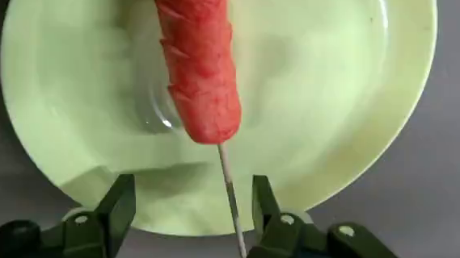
The sideways and vertical offset from the gripper's axis to the yellow plate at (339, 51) is 7 cm to the right and 7 cm up.
In the wrist camera image, pointing straight at the red-orange sausage requires the gripper to move up.
The yellow plate has a depth from the camera of 15 cm.
